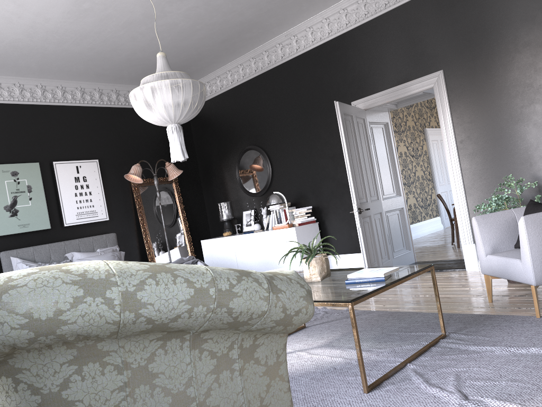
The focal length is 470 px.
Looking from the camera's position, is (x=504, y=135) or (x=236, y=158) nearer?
(x=504, y=135)

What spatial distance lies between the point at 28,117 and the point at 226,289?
23.6ft

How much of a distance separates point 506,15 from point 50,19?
530 centimetres

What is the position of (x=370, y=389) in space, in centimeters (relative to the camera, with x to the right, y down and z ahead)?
(59, 106, 281)

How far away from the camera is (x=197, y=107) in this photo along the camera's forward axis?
4.80m

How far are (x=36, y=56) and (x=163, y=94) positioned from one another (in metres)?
3.28

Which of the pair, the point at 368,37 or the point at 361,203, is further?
the point at 368,37

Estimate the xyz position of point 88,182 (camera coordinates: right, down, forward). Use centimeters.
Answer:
(-306, -51, 787)

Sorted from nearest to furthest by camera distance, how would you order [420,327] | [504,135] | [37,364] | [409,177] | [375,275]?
[37,364] < [375,275] < [420,327] < [504,135] < [409,177]

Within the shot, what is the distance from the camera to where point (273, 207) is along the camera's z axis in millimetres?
7710

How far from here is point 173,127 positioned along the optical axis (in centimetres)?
480

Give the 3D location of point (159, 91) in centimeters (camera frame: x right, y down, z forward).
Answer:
(-107, -116, 450)

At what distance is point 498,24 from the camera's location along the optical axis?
210 inches

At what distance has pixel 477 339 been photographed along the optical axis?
133 inches

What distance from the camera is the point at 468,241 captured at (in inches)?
232

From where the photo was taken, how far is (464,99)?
570 centimetres

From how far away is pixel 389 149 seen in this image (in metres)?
7.14

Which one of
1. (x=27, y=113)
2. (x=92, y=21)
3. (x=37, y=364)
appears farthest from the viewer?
(x=27, y=113)

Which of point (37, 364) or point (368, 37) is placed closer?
point (37, 364)

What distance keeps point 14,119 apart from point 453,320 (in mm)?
6814

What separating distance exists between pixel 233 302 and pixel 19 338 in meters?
0.59

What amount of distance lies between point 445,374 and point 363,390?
1.71 ft

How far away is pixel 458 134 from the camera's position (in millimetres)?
5807
